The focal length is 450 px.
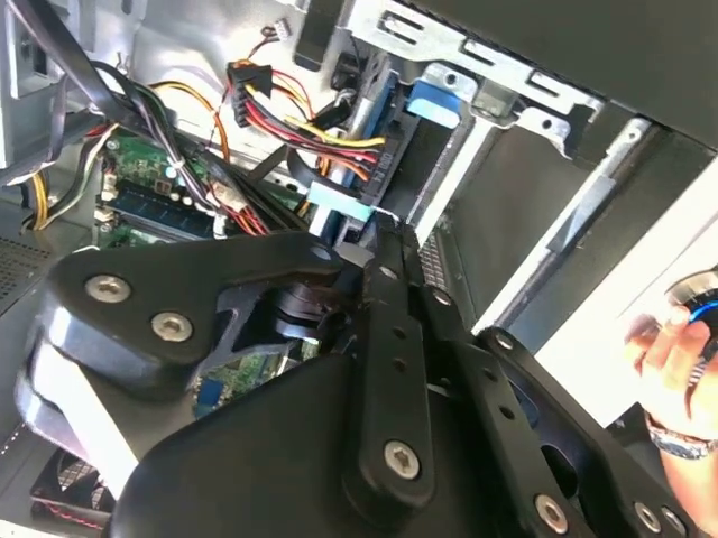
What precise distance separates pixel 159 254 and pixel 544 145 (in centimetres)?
20.0

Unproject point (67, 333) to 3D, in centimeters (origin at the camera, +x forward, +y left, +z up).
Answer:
(6.6, 4.3, -1.0)

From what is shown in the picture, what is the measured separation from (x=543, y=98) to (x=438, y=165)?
4.2 centimetres

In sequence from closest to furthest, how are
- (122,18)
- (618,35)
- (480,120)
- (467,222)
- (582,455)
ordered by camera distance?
(582,455) < (618,35) < (480,120) < (122,18) < (467,222)

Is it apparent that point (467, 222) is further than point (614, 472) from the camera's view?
Yes

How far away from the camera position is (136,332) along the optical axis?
67 millimetres

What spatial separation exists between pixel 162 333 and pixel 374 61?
0.179 metres

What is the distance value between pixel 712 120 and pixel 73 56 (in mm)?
223

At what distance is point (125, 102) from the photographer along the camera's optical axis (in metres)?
0.208

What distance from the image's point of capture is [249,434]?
0.209 feet

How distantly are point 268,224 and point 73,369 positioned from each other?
7.75 inches

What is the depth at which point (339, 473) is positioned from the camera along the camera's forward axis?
64 millimetres

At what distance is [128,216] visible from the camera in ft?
1.024

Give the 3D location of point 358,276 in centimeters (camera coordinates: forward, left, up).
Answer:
(11.9, 0.0, -0.2)

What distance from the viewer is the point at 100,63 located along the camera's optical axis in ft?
0.662

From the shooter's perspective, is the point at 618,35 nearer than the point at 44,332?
No

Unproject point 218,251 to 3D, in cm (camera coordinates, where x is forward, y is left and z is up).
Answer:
(9.4, 2.9, 0.3)

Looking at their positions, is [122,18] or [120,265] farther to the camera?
[122,18]

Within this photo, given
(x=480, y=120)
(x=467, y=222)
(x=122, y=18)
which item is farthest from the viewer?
(x=467, y=222)

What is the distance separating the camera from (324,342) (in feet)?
0.361

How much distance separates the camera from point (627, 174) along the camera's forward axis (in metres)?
0.142

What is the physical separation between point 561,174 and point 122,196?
0.918 ft

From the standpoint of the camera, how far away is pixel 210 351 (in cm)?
7.2
